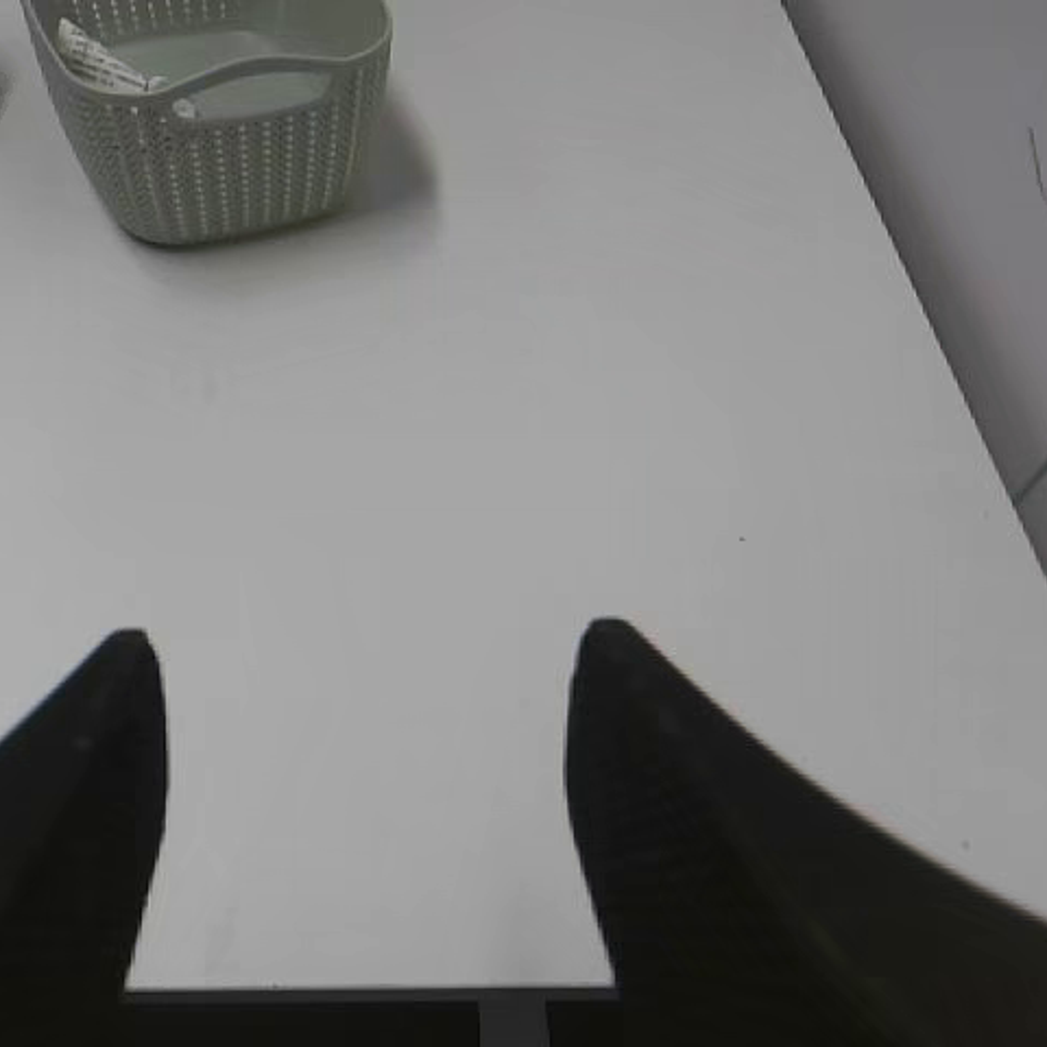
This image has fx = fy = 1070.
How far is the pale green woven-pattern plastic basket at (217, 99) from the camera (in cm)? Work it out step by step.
Actual size: about 13.3 cm
Opposite edges: (62, 124), (369, 124)
Apparent size = 369 - 62 = 307 px
Depth = focal length * actual size / apparent size = 1070 * 13.3 / 307 = 46.4 cm
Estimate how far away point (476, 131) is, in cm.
55.6
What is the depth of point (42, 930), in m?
0.079
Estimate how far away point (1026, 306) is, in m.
0.439
